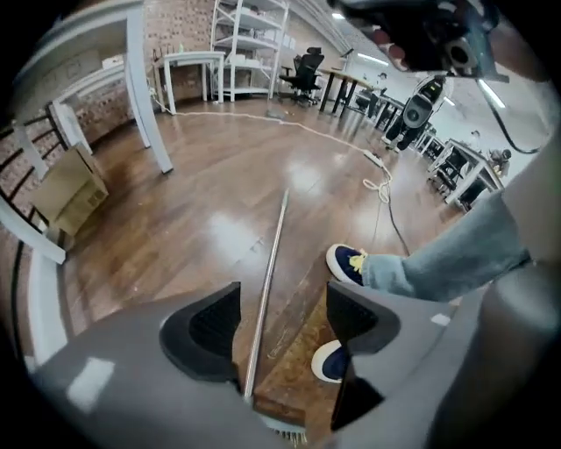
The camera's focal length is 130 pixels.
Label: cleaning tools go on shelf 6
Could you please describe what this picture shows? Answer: A fisheye view from a gripper shows a room with a shiny brown floor, a long pole with a bristled end, a person's leg and shoe, and white furniture around the edges.
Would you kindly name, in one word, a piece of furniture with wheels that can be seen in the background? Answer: Chair
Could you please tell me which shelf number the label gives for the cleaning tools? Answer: The label says the cleaning tools go on shelf 6.
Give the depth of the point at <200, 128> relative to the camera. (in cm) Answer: 81.2 cm
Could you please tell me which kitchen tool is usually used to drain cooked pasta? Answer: A colander
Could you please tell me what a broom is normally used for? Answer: It is normally used for sweeping dirt and dust off floors.
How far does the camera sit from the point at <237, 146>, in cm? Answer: 67.6 cm
